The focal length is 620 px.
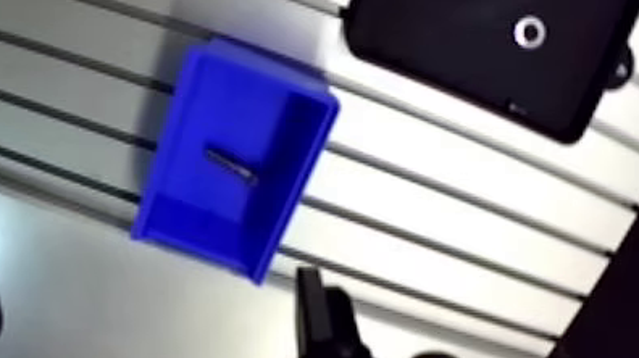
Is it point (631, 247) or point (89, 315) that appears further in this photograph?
point (631, 247)

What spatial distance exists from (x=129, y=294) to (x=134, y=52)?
21.4 centimetres

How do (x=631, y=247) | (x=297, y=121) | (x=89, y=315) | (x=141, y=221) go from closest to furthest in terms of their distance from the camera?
1. (x=141, y=221)
2. (x=297, y=121)
3. (x=89, y=315)
4. (x=631, y=247)

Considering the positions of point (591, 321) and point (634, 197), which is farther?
point (591, 321)

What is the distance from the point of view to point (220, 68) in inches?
17.78

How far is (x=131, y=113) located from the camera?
1.534 feet

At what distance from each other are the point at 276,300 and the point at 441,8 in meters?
0.276

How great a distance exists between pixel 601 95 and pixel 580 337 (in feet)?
4.821

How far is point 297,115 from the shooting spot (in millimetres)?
466

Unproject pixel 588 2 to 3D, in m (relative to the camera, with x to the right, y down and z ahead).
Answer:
(0.206, -0.134, 0.425)

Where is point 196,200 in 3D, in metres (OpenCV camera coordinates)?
(-0.100, 0.018, 0.495)

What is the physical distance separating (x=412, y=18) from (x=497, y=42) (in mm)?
67

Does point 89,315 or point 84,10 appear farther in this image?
point 89,315

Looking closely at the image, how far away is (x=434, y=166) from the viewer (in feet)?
1.587

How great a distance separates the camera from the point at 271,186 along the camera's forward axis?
477 millimetres

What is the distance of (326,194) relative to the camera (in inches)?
19.45

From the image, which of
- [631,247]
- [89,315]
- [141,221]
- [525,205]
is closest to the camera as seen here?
[141,221]

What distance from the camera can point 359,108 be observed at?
0.466 meters

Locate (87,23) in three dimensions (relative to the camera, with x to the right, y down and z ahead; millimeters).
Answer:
(-174, -121, 438)

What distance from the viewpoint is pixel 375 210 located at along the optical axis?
0.500 metres

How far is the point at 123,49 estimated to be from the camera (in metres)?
0.447

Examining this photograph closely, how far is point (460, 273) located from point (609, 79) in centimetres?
20.7

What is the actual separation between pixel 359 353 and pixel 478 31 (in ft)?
1.190
